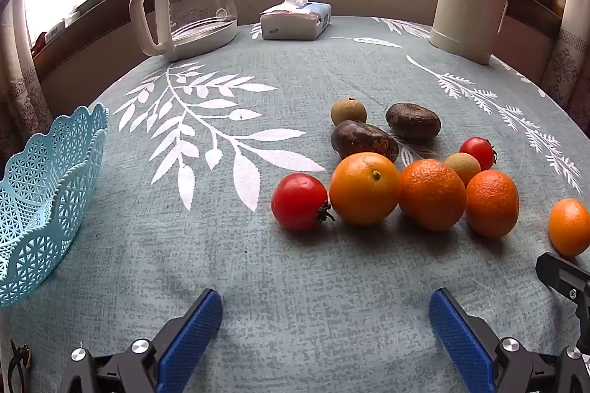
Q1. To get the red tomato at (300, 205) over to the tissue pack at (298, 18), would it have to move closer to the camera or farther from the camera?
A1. farther

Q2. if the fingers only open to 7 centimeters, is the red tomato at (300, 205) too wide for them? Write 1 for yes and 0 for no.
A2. 0

